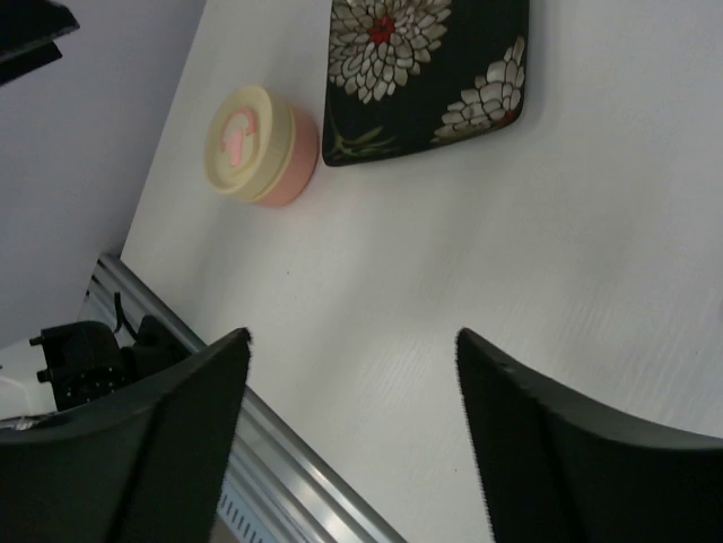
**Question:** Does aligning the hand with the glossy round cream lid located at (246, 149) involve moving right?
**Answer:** No

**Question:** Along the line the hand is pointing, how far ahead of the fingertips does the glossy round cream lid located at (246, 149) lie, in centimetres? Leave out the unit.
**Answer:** 28.9

